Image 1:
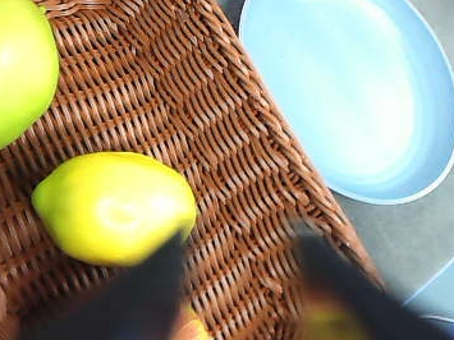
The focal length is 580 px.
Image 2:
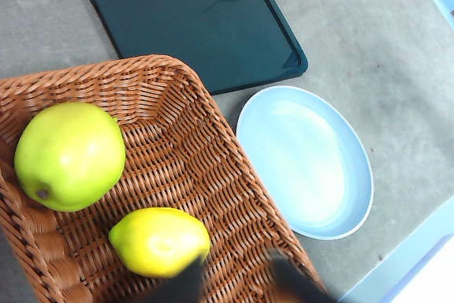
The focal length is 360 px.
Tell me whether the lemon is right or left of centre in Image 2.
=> Left
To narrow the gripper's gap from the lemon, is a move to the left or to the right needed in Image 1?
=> Left
